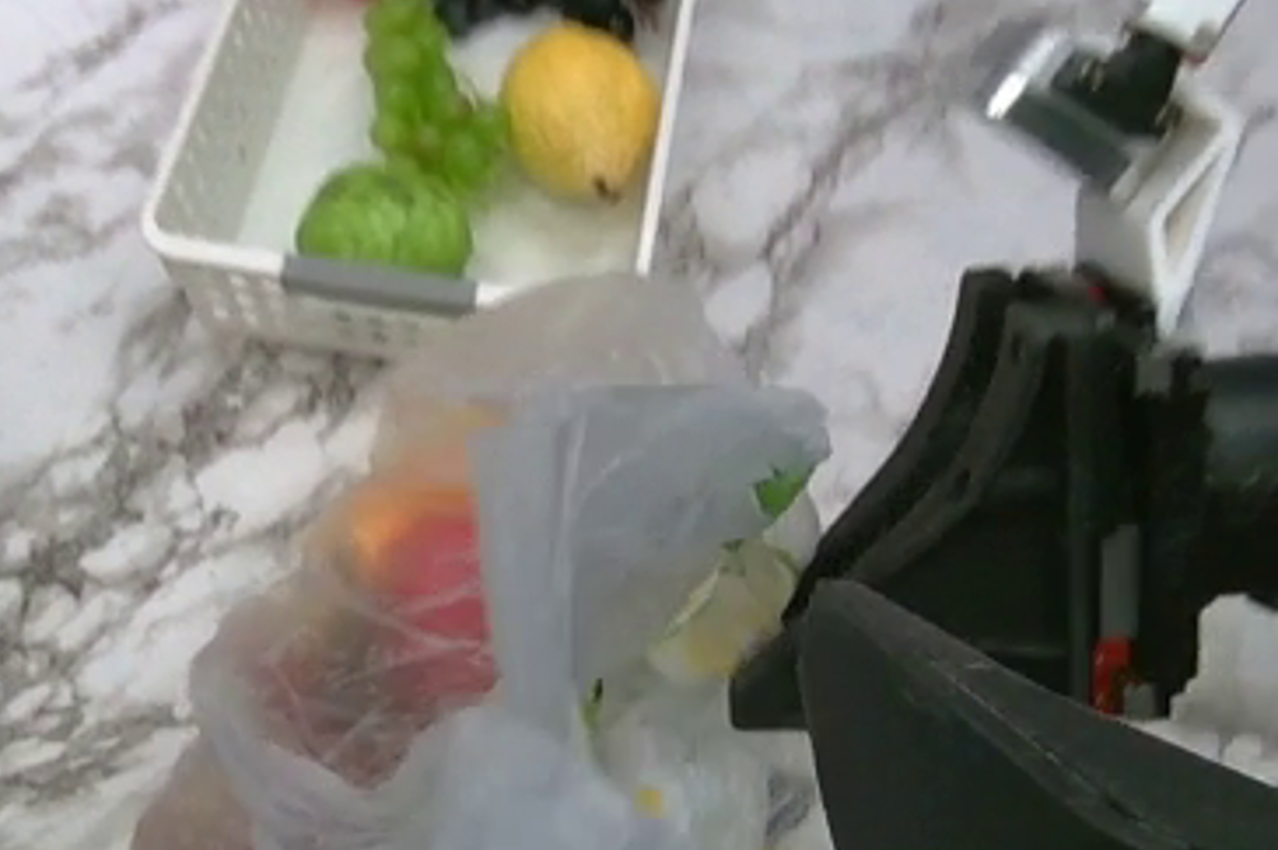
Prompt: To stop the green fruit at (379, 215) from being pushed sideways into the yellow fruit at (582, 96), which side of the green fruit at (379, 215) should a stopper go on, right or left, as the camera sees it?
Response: right

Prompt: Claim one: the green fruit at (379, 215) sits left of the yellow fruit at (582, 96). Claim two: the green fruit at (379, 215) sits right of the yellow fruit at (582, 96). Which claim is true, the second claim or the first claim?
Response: the first claim

